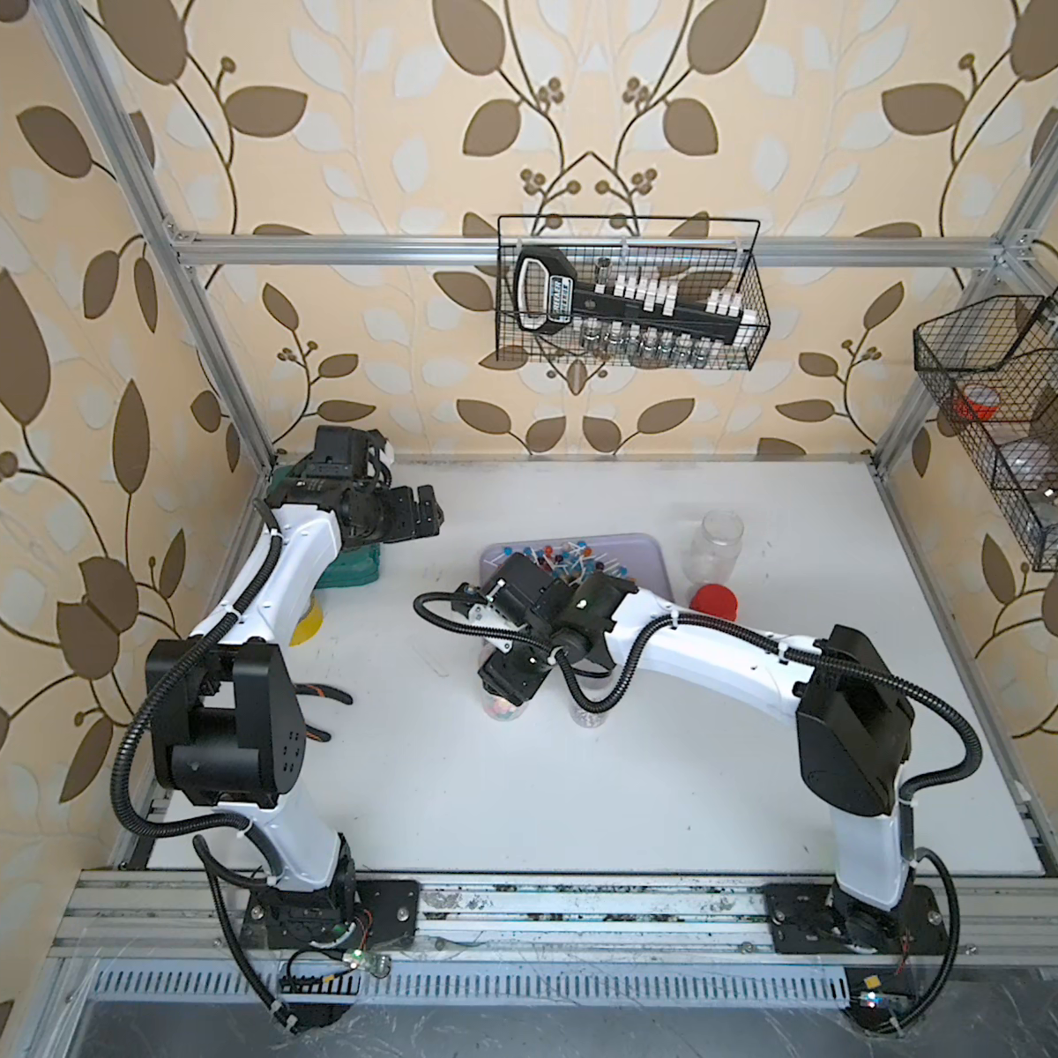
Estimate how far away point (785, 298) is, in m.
1.00
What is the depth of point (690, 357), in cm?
90.1
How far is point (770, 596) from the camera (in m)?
1.05
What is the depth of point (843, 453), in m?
1.25
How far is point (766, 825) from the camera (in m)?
0.82
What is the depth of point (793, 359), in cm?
109.2
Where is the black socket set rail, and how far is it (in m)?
(547, 296), 0.876 m
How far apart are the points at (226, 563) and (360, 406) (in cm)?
36.4
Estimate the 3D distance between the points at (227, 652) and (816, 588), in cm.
88.5
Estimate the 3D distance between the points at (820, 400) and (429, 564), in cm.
74.7
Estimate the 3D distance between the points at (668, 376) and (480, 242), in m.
0.40
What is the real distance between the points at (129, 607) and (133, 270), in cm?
46.2
